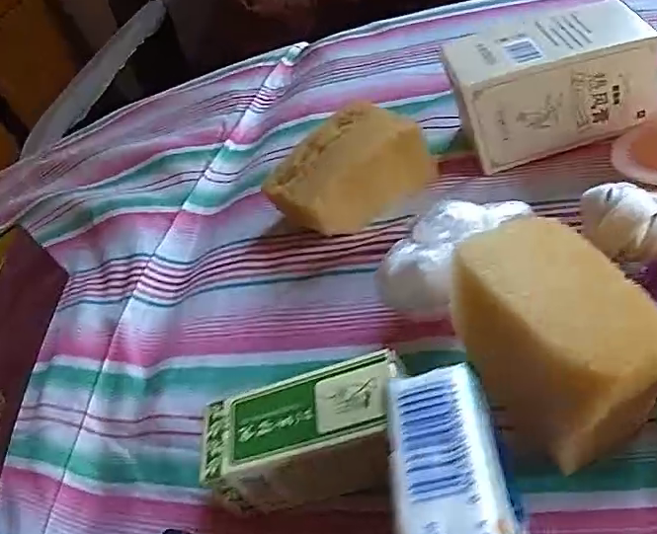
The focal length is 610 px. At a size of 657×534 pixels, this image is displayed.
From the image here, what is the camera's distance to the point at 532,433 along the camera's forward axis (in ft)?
0.56

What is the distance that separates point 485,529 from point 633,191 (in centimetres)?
12.1

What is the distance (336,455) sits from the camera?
17.8cm

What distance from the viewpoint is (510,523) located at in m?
0.12

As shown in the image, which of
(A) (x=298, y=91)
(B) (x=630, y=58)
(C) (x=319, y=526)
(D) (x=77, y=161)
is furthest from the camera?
(D) (x=77, y=161)

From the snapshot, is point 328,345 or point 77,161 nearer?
point 328,345

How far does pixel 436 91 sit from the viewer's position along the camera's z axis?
1.144ft

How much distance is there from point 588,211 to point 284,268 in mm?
148

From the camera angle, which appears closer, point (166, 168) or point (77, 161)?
point (166, 168)

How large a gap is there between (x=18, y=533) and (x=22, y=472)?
3.6cm

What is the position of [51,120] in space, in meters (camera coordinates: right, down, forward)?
(-0.430, -0.230, 0.843)

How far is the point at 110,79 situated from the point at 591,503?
995 millimetres

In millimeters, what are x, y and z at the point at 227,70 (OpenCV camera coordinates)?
(-96, -178, 527)

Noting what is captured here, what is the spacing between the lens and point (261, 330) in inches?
10.58

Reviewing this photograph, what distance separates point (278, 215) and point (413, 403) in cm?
19.2

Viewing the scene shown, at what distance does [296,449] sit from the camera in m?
0.18

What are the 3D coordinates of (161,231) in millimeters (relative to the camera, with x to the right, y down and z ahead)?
(-105, -24, 371)

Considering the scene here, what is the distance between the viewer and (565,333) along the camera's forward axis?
14.2 centimetres

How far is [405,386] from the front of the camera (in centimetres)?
15.2

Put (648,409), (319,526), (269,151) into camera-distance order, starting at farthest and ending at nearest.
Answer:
(269,151) > (319,526) > (648,409)

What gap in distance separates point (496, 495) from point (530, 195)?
167 millimetres

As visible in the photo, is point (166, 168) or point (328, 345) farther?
point (166, 168)

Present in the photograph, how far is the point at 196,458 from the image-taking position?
0.23m
